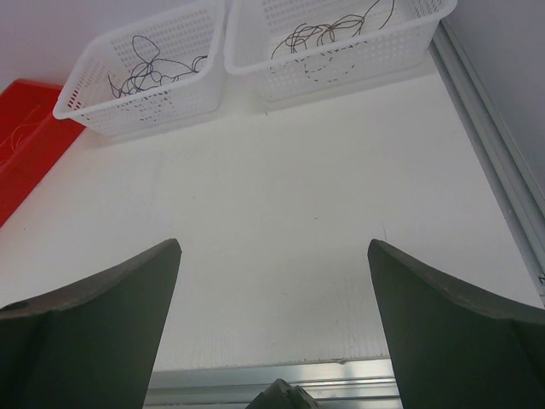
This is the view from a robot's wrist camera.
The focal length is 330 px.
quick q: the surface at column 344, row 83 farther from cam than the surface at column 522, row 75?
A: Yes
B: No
A
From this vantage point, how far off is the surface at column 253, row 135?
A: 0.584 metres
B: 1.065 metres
A
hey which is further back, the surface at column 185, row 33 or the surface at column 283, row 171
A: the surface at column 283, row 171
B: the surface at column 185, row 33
B
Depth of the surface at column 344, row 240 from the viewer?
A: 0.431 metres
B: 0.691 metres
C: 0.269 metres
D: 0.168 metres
A
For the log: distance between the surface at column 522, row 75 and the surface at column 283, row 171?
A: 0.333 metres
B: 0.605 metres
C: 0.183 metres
A
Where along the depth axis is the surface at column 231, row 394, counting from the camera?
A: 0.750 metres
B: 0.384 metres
B
